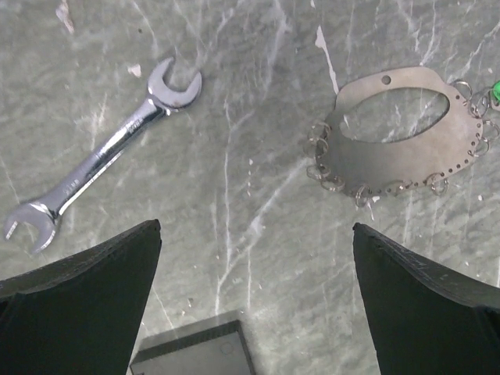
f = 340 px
How far is the silver wrench at (98, 160) displaced sideways from the gripper fingers? (Unit: cm) Tell me briefly.
Answer:
Roughly 15.1 centimetres left for the silver wrench at (98, 160).
Say the depth of the silver wrench at (98, 160). (Unit: cm) Tell me briefly.
Answer:
Somewhere near 30.6 centimetres.
